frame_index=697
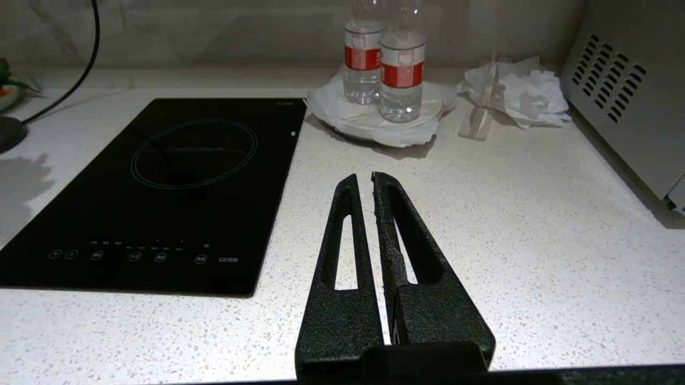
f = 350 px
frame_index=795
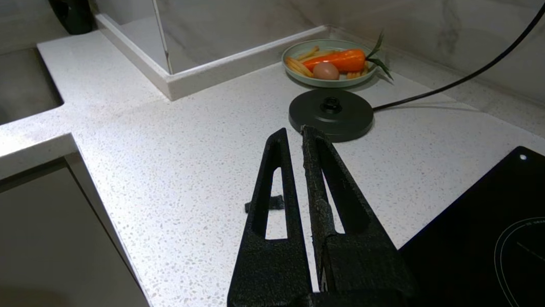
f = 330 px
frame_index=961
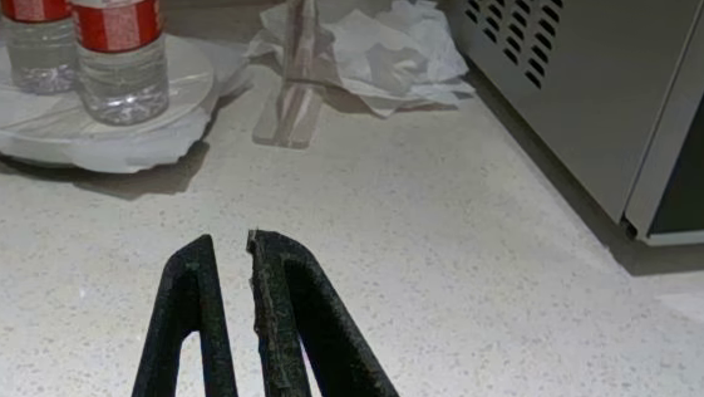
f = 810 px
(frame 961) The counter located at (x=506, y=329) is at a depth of 0.494 metres.
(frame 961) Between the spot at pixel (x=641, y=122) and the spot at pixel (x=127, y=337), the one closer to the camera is the spot at pixel (x=127, y=337).
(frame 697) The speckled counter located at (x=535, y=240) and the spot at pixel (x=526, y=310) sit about 0.096 metres from each other.
